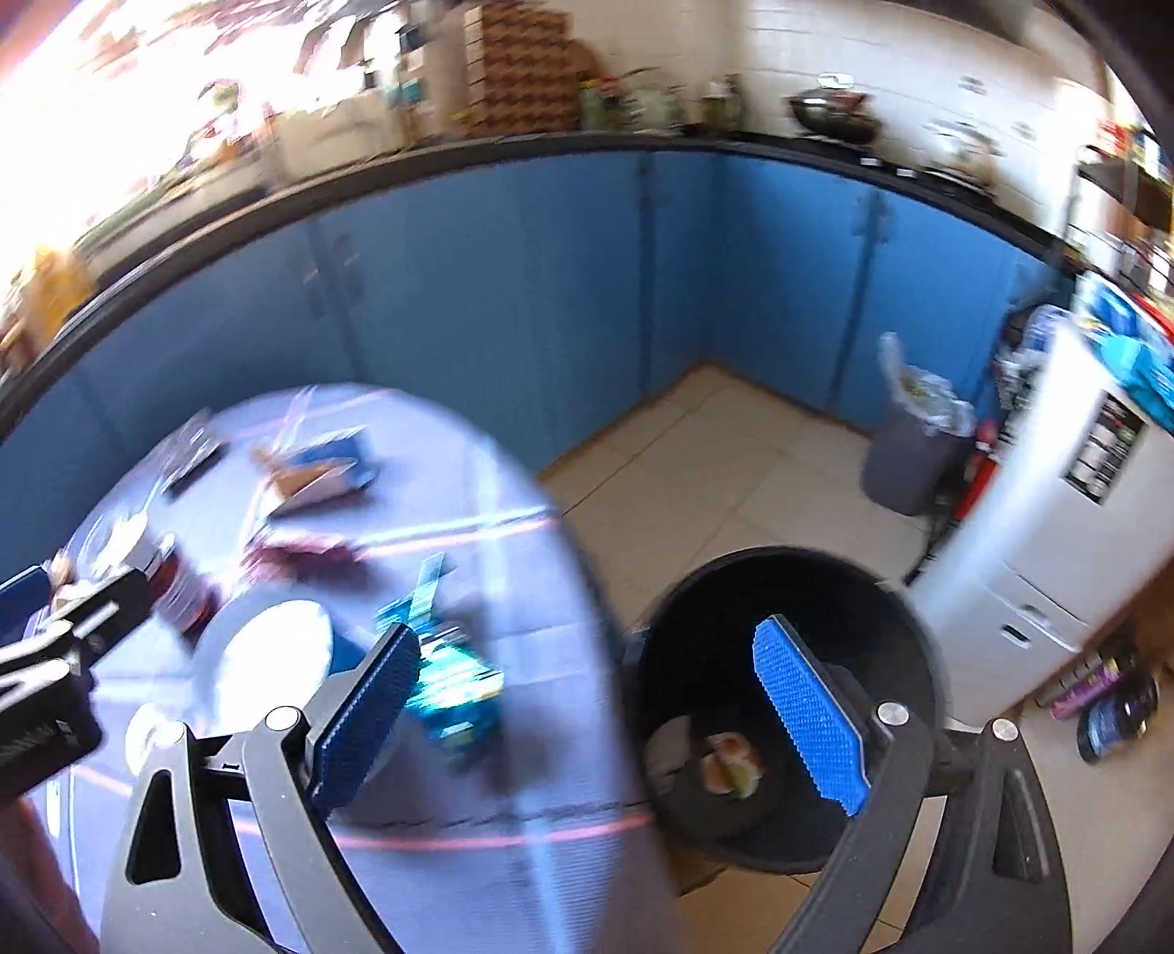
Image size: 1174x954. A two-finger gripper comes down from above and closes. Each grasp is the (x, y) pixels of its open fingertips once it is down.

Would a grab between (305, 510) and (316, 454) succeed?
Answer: Yes

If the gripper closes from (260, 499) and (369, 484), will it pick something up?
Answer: Yes

